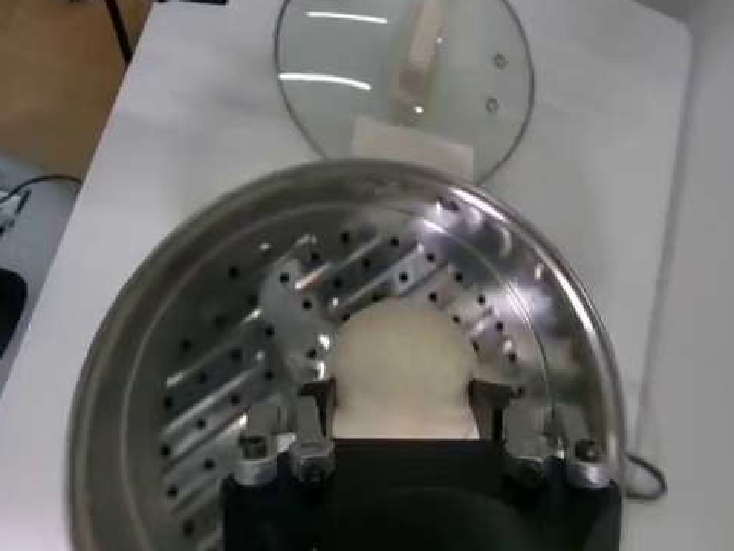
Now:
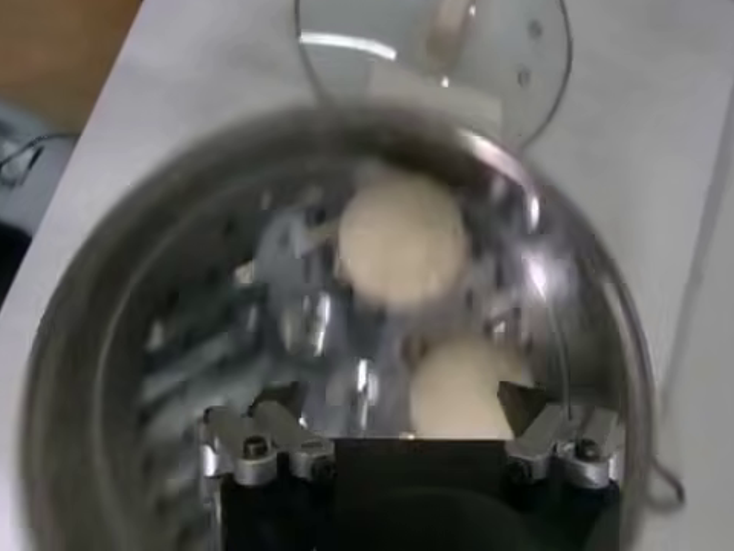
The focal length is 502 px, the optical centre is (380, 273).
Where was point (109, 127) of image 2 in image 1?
[108, 178]
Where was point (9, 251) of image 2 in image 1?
[2, 296]
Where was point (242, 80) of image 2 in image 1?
[231, 125]
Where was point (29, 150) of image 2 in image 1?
[16, 195]
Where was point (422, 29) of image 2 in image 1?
[395, 64]
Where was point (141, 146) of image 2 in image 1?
[139, 194]
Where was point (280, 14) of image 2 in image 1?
[260, 58]
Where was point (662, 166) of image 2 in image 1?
[626, 177]
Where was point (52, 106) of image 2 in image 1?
[34, 148]
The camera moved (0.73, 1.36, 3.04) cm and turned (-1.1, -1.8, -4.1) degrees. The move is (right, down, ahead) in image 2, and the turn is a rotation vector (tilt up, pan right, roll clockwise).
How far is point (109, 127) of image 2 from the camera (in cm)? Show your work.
Match in image 1: (108, 178)
Lens distortion: small
Corrected for the turn = (108, 178) rotated by (1.1, 1.8, 4.1) degrees = (135, 151)
Parallax in x = 135 − 109 = 26 px
Pixels from centre = 135 − 380 = -245 px
Depth = (focal length × move right − pixels from centre × move ahead) / parallax = (502 × 0.73 − (-245) × 3.04) / 26 = (366.46 − (-744.8)) / 26 = 1111.26 / 26 = 42.7 cm
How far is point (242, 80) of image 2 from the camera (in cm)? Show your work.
Match in image 1: (231, 125)
Lens distortion: small
Corrected for the turn = (231, 125) rotated by (1.1, 1.8, 4.1) degrees = (258, 106)
Parallax in y = 106 − 80 = 26 px
Pixels from centre = 106 − 273 = -167 px
Depth = (focal length × move down − pixels from centre × move ahead) / parallax = (502 × 1.36 − (-167) × 3.04) / 26 = (682.72 − (-507.68)) / 26 = 1190.4 / 26 = 45.8 cm
